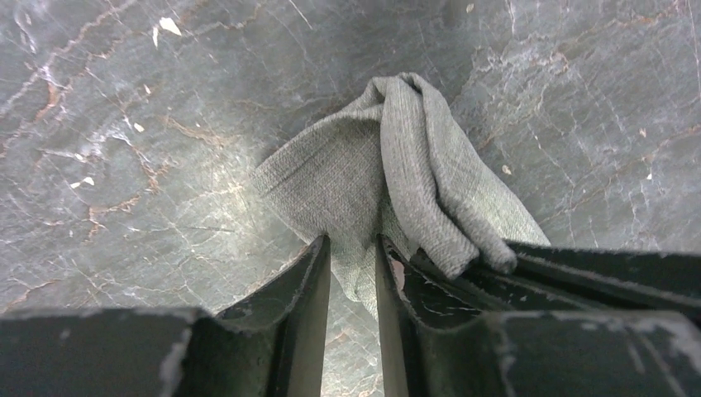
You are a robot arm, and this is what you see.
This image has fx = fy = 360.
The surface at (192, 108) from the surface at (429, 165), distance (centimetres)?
10.3
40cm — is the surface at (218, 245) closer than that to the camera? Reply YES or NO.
YES
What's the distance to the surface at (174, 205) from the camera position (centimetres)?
15.6
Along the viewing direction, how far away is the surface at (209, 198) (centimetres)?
15.7
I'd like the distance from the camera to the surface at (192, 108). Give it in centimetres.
14.7
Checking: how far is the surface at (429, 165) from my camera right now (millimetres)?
102
